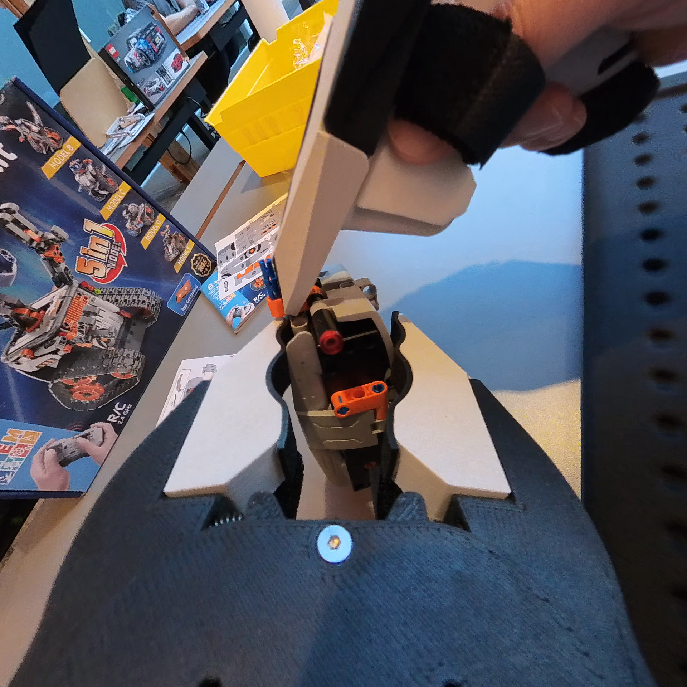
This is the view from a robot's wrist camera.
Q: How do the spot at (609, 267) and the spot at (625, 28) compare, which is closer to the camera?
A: spot at (625, 28)
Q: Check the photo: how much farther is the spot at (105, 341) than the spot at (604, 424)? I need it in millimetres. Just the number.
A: 167
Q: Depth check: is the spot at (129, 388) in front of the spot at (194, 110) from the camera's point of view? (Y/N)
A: Y.
